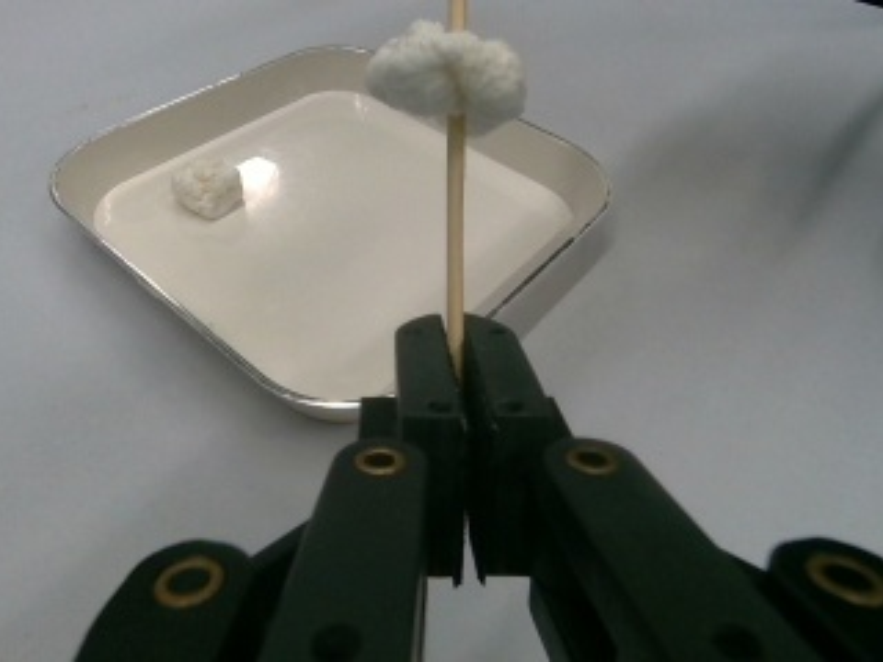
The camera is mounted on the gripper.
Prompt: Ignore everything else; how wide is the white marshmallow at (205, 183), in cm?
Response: Approximately 2.3 cm.

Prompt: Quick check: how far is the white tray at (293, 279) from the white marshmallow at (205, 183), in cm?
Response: ~4.8 cm

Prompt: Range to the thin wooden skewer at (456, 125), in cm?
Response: 10.4 cm from the camera.

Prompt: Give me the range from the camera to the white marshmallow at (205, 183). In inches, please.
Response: Estimated at 8.0 in.

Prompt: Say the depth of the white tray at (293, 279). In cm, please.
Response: Looks like 19.3 cm.

